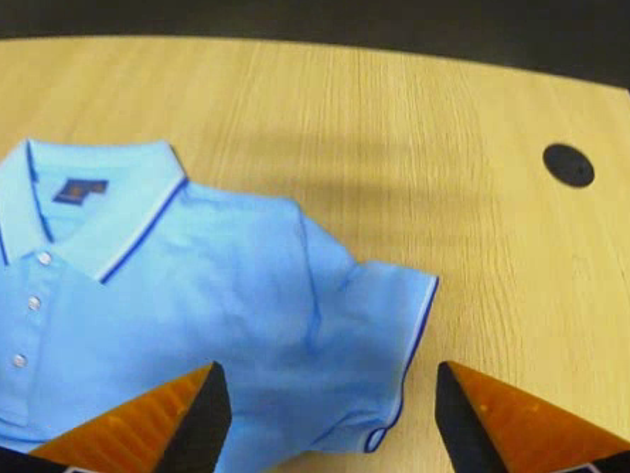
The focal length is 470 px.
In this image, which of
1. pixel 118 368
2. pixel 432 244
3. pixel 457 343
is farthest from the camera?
pixel 432 244

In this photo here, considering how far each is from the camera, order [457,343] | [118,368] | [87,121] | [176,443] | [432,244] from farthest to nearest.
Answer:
[87,121] > [432,244] > [457,343] > [118,368] > [176,443]

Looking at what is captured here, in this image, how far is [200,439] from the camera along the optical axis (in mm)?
113

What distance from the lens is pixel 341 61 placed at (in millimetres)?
397

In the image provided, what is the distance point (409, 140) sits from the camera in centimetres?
34.9

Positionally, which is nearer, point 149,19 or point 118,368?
point 118,368

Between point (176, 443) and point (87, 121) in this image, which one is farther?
point (87, 121)

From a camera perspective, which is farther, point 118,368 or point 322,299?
point 322,299

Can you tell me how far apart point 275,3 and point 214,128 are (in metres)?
0.143

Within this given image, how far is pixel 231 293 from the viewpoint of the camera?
0.268 m

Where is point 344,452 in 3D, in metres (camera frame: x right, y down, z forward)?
(0.015, 0.134, 0.222)

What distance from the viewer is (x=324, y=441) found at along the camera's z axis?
22.5cm

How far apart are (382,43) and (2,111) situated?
1.242 feet

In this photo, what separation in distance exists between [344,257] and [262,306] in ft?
0.206

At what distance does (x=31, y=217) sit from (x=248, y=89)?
21.6 cm

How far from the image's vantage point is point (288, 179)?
32.0 centimetres

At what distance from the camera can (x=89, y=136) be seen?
1.087ft

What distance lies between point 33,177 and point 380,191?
0.264 m

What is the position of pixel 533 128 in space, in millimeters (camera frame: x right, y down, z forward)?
(198, -106, 366)

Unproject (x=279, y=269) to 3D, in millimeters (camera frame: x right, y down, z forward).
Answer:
(-22, 23, 278)

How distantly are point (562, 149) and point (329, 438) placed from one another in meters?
0.324

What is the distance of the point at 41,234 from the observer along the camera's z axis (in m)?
0.268

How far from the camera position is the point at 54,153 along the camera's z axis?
311 mm
